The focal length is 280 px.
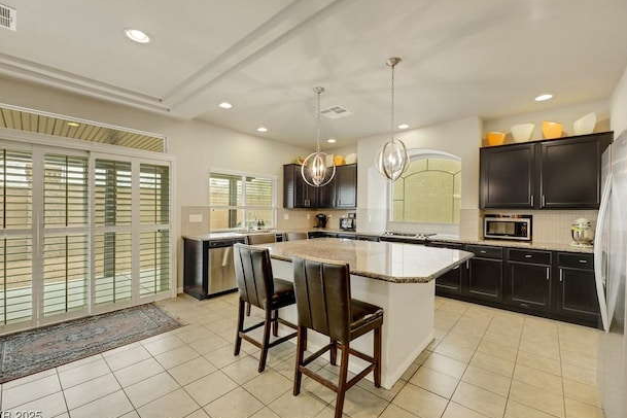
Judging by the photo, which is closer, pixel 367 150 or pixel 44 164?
pixel 44 164

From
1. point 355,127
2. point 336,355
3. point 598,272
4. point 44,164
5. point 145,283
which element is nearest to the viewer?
point 598,272

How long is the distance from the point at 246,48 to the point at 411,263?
228cm

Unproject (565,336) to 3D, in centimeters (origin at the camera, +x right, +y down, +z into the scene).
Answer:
(270, 136, 300)

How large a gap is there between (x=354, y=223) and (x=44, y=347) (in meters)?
4.86

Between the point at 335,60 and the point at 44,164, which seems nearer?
the point at 335,60

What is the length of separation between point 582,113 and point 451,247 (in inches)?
94.0

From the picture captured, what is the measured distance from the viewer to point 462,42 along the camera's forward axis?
2.36 m

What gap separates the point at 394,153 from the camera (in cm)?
287

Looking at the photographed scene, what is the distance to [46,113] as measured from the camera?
3176 mm

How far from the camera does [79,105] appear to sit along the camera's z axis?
11.1 feet

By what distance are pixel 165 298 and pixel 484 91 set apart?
5062 mm

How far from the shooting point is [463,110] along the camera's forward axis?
3.98 metres

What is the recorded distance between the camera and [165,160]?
13.5ft

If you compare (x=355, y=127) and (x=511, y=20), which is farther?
(x=355, y=127)

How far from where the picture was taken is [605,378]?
1.79 m

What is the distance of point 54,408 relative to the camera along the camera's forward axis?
74.6 inches

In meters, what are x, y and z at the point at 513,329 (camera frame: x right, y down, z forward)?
(2.24, 1.36, 3.15)

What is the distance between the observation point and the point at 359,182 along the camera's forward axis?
18.5ft

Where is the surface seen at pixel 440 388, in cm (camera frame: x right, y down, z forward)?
(96, 136, 212)

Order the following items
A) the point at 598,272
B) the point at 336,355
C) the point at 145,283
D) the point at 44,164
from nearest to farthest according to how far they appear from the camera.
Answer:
1. the point at 598,272
2. the point at 336,355
3. the point at 44,164
4. the point at 145,283

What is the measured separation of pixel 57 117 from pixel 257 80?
241 centimetres

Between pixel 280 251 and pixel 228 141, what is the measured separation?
10.0 feet
